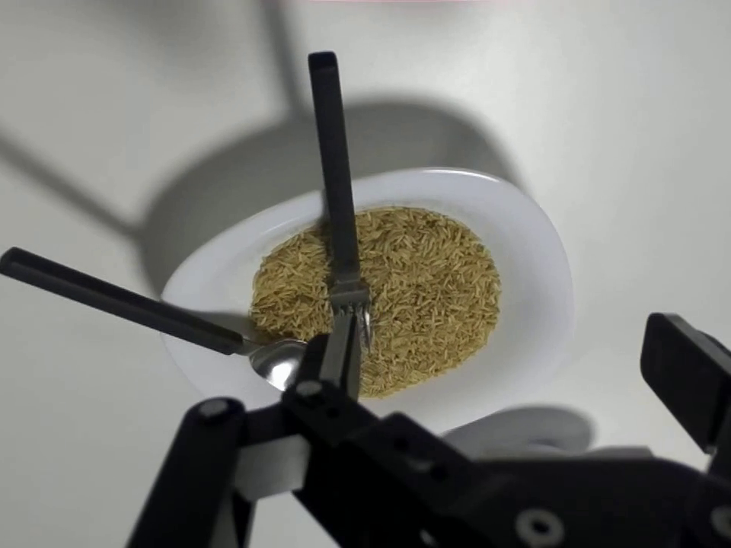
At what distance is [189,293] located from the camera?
0.26 m

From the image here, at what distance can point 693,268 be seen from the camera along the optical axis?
32.8 cm

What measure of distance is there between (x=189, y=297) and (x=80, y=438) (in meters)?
0.19

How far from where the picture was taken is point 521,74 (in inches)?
9.04

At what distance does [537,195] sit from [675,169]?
0.252 ft

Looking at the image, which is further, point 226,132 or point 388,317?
point 388,317

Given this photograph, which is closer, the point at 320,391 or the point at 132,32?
the point at 320,391

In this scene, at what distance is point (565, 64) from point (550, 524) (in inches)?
8.44

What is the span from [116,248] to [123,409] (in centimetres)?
14.0

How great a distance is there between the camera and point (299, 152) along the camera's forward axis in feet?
0.80

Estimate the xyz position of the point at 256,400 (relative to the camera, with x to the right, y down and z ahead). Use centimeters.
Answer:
(-6.7, 7.9, 32.9)

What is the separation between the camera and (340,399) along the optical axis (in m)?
0.11

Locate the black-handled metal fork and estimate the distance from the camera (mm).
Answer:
[339,198], 206 mm

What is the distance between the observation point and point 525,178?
0.27 m

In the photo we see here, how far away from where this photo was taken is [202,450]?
9.7 cm

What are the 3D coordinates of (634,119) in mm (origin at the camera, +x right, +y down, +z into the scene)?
(134, -77, 251)

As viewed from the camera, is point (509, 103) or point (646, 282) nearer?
point (509, 103)

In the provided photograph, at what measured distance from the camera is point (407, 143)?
24.7 centimetres
